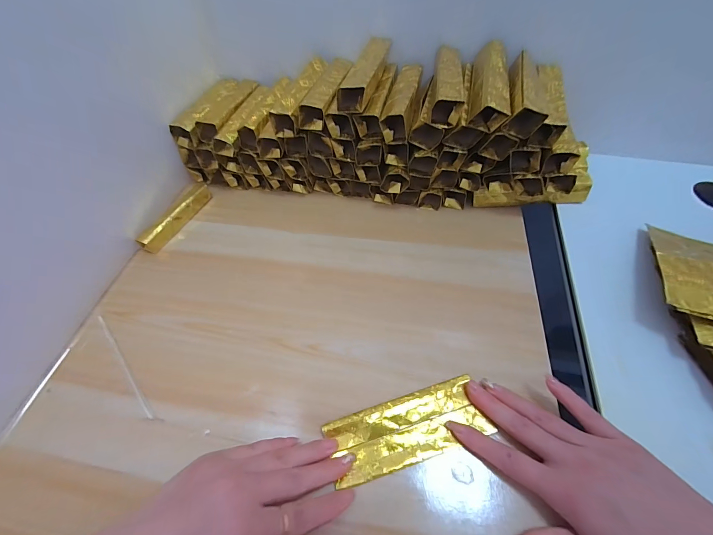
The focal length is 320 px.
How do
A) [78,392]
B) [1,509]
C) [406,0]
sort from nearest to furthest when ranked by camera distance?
[1,509] < [78,392] < [406,0]

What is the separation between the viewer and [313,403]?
27.2 centimetres

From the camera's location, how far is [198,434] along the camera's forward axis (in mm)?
261

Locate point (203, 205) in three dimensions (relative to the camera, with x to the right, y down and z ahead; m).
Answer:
(-0.209, -0.084, 0.435)

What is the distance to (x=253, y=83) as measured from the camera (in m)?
0.461

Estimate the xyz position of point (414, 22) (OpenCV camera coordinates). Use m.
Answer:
(0.178, -0.757, 0.987)

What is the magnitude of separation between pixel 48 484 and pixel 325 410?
0.699 feet

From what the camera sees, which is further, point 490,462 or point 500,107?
point 500,107

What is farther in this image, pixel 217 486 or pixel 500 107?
pixel 500 107

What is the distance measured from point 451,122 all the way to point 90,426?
42.9 centimetres

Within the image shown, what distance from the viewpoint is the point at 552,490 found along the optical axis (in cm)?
21.1

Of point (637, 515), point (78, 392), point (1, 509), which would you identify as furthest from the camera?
point (78, 392)

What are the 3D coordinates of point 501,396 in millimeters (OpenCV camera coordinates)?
(119, 106, 262)

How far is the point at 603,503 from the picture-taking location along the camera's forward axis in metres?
0.195

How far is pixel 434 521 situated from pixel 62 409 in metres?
0.321

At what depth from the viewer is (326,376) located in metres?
0.285

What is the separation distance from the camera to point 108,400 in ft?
0.919

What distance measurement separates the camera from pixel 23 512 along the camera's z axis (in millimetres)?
231

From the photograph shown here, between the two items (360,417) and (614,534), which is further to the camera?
(360,417)

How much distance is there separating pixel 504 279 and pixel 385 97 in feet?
0.797

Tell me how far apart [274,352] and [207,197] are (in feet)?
0.841

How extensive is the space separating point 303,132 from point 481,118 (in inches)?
7.66

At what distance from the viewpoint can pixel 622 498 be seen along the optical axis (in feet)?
0.629
